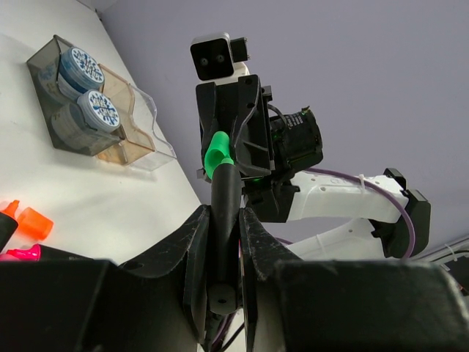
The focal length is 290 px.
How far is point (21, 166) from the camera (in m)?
0.332
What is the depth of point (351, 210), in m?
0.429
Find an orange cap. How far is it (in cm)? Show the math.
Location: (34, 225)
Opposite edges: (27, 234), (40, 214)
Size in the image = √((40 − 27)² + (234 − 214)²) = 24 px
Actual size ≈ 2.4 cm
Distance from the camera = focal length × actual size / size in the image = 290 × 2.4 / 24 = 29.0 cm
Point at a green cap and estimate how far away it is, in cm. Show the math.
Location: (217, 155)
Opposite edges: (205, 156), (228, 152)
Size in the image = √((228 − 205)² + (156 − 152)²) = 23 px
Actual size ≈ 1.6 cm
Distance from the camera = focal length × actual size / size in the image = 290 × 1.6 / 23 = 20.2 cm
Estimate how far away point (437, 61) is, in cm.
67.1
